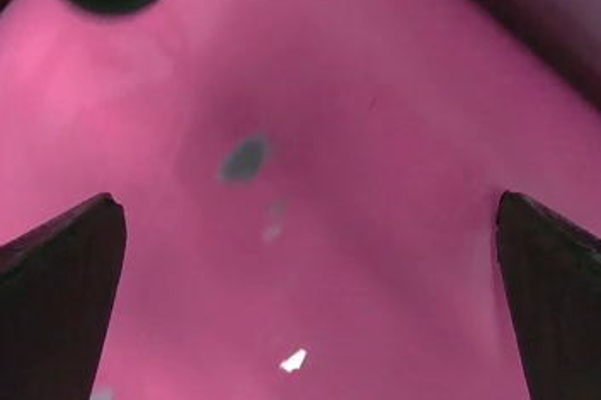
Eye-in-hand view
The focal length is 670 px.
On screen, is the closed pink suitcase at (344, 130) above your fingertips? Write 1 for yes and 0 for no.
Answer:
1
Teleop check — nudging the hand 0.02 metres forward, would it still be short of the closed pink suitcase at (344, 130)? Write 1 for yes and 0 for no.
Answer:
1
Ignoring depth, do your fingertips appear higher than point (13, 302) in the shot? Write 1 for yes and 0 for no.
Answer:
1
